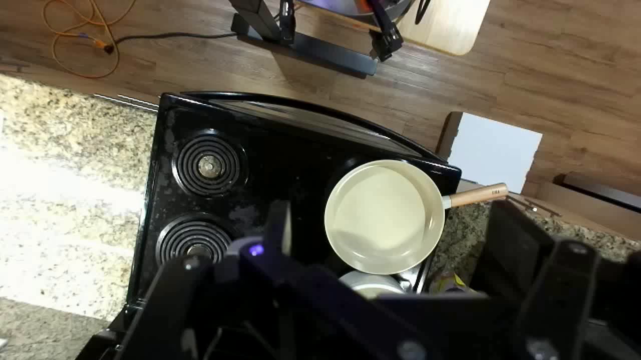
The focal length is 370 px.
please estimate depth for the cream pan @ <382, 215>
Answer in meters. 0.830 meters.
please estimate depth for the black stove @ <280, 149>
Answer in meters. 0.790 meters.
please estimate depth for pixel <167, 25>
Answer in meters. 1.962 meters.
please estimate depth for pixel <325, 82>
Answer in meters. 2.042 meters.
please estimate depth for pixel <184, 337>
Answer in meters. 0.081 meters.
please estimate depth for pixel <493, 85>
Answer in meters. 2.059 meters.
